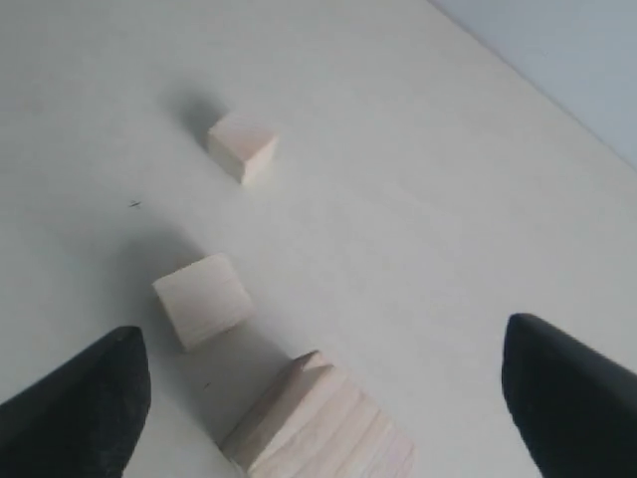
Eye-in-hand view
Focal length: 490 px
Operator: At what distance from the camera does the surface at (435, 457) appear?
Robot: 37.5 centimeters
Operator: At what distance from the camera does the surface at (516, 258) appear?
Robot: 45.1 centimeters
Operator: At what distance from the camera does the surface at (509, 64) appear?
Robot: 53.9 centimeters
